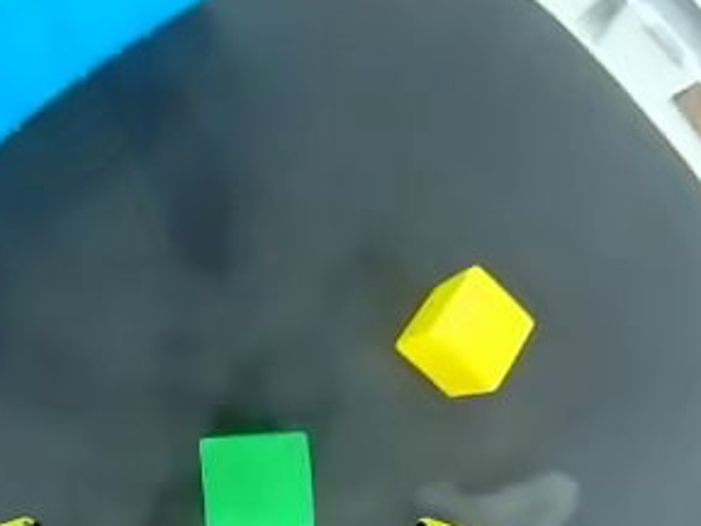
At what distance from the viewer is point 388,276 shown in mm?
182

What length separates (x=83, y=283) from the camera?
0.503ft

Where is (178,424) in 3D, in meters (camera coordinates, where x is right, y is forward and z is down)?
(-0.053, 0.148, 0.050)

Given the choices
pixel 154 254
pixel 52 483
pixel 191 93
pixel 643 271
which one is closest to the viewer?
pixel 52 483

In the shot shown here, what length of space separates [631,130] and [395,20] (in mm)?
139

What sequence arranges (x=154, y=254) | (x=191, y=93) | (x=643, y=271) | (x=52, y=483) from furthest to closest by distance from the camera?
(x=643, y=271) > (x=191, y=93) > (x=154, y=254) > (x=52, y=483)

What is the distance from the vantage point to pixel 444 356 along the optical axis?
158 millimetres

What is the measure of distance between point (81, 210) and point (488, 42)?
0.20m

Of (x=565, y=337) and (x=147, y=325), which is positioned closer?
(x=147, y=325)

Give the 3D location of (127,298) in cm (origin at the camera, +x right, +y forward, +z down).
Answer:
(-7.2, 15.6, 1.0)

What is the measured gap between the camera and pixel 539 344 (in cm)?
19.1

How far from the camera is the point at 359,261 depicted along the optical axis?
0.593 feet

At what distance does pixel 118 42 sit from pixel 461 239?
155 millimetres

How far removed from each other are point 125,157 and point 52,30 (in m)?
0.06

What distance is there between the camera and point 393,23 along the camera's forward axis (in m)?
0.22

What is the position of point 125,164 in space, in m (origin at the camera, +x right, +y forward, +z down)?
(-0.078, 0.169, -0.038)

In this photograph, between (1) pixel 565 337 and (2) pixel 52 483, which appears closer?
(2) pixel 52 483

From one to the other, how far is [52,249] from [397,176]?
0.420 feet

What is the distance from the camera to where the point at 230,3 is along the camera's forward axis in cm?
20.4

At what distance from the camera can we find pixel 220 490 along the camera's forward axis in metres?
0.12

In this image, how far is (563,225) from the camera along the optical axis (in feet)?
0.69

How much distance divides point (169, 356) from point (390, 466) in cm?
8.2

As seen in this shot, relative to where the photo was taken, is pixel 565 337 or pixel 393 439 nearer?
pixel 393 439
